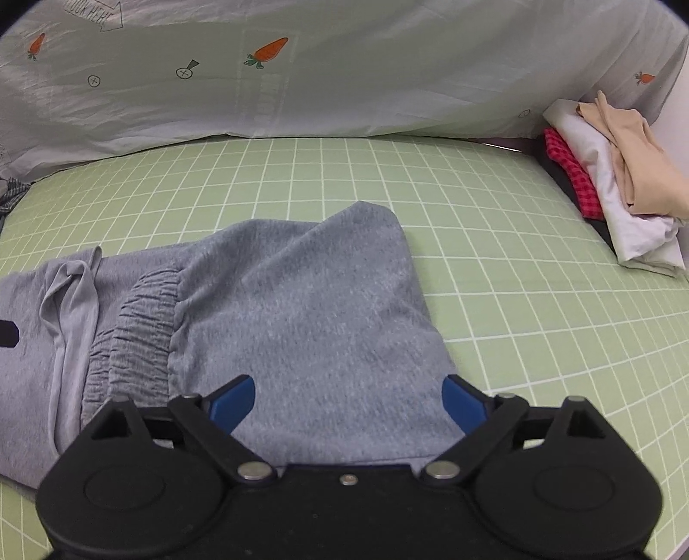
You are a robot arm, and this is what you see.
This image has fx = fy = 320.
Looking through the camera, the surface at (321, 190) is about 0.358m away.
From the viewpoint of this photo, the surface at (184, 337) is 0.201m away.
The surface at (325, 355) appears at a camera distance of 0.219m.
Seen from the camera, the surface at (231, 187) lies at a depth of 0.357m.
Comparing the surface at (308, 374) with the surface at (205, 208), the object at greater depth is the surface at (205, 208).
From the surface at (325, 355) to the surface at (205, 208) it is 0.232m.
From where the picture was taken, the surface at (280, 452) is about 0.170m away.
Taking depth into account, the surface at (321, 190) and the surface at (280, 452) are 0.287m apart.
